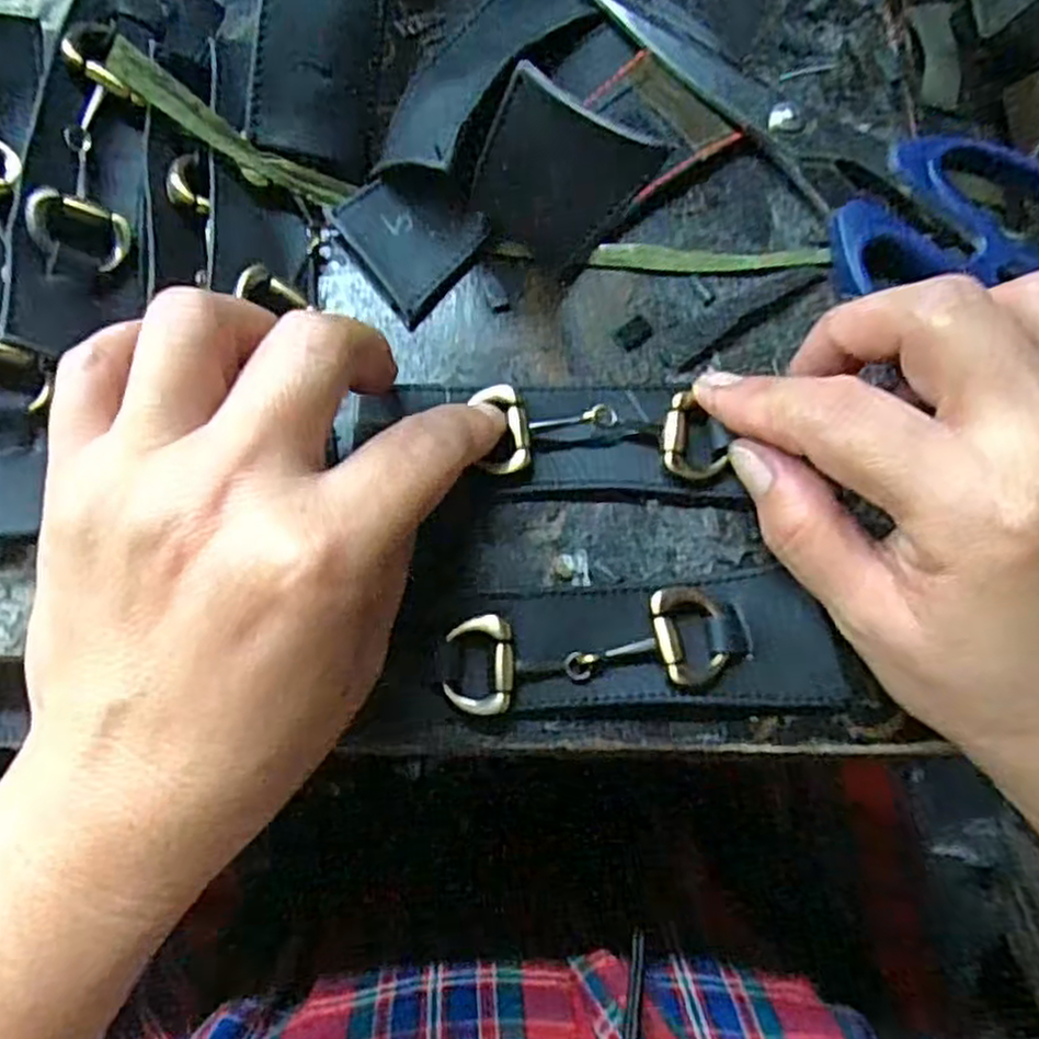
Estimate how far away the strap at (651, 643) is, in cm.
21.5
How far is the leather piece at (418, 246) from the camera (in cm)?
24.5
